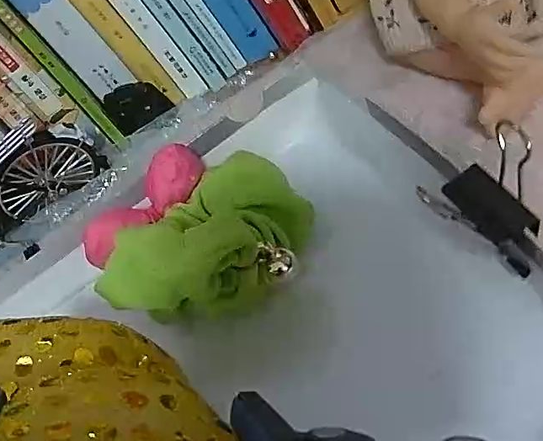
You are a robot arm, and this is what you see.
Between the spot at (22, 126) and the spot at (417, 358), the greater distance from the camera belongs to the spot at (22, 126).
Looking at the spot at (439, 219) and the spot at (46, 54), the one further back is the spot at (46, 54).
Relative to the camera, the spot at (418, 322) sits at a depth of 20.0 cm.
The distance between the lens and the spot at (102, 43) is 37.4 cm.
